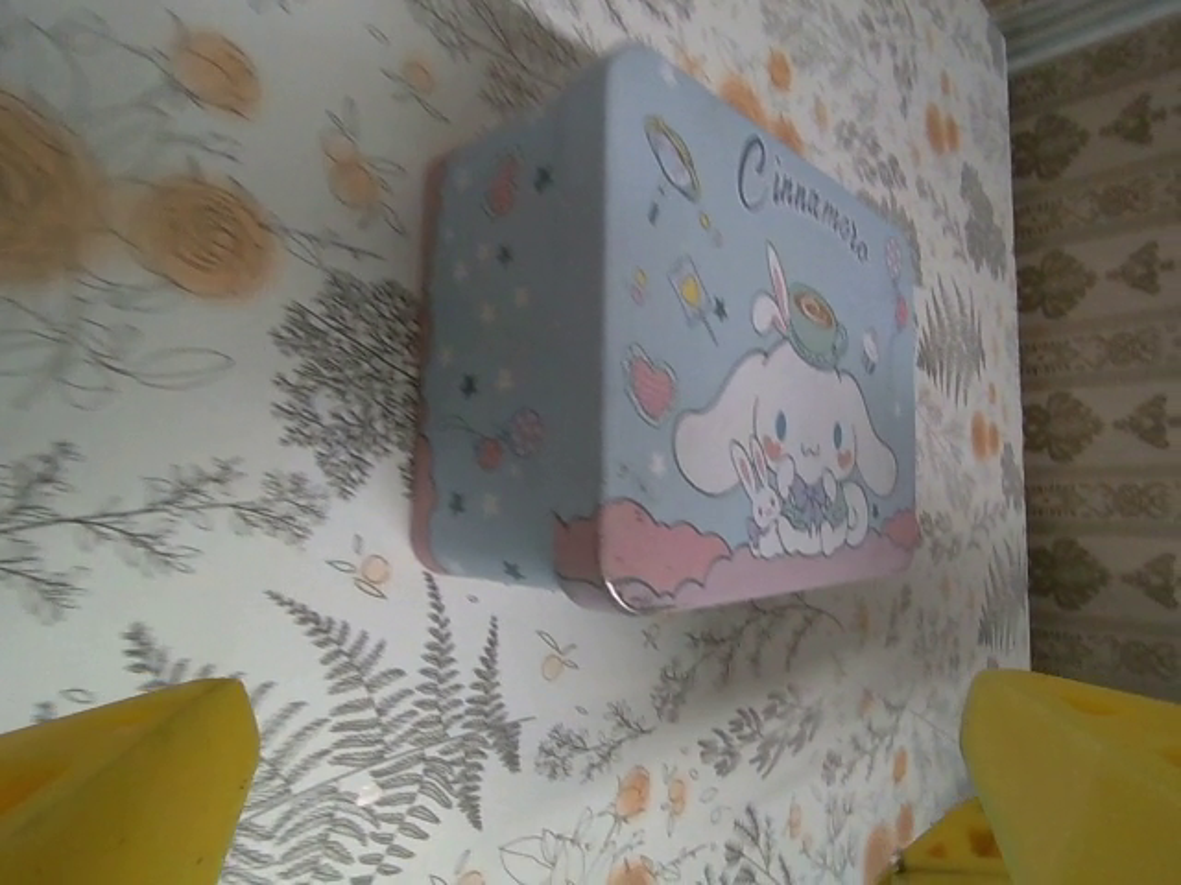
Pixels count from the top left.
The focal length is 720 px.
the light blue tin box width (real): 0.125 m
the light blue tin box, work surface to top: 0.076 m
